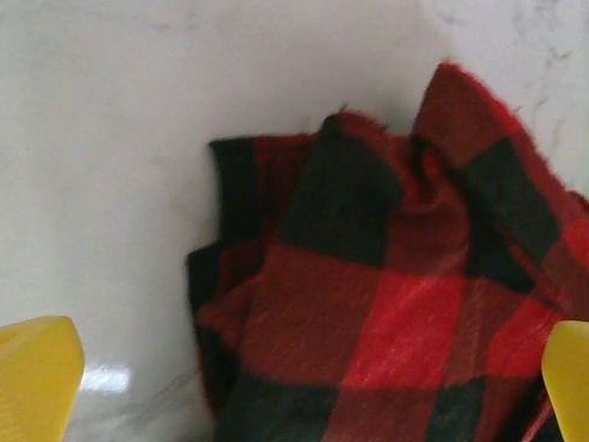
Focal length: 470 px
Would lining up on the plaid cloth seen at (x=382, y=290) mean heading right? yes
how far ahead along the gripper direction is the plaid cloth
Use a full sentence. Looking down the gripper's axis, the fingertips are behind the plaid cloth by 3 centimetres.
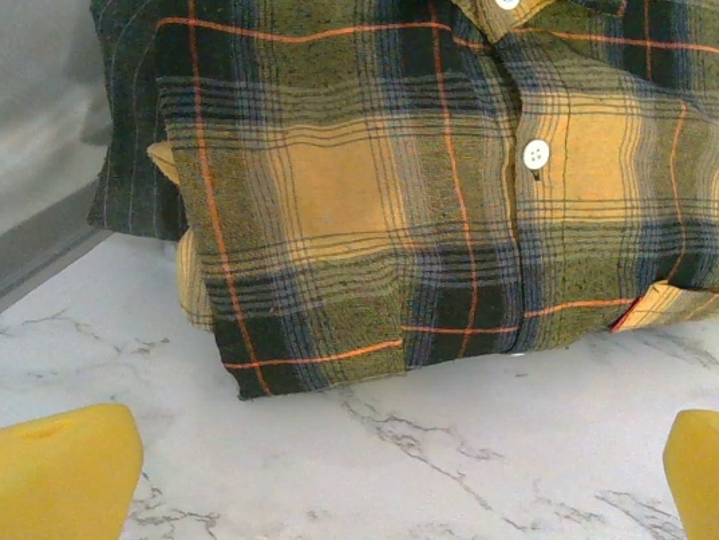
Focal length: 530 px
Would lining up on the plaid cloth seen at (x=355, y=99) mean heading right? no
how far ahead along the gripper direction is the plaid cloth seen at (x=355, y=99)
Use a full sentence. Looking down the gripper's axis, the fingertips are behind the plaid cloth seen at (x=355, y=99) by 15 centimetres.
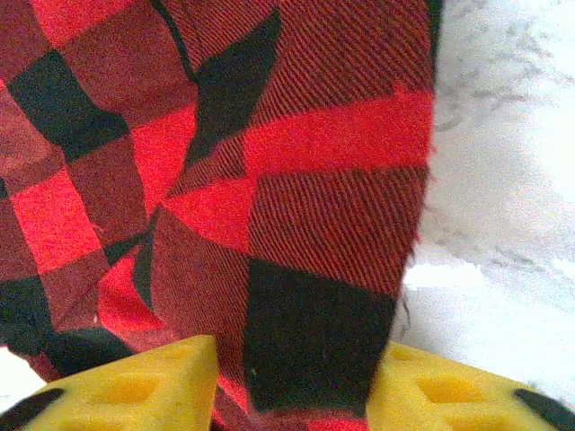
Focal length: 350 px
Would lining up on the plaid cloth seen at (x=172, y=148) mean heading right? no
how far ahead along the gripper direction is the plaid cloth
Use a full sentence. Looking down the gripper's axis, the fingertips are behind the plaid cloth by 6 centimetres.
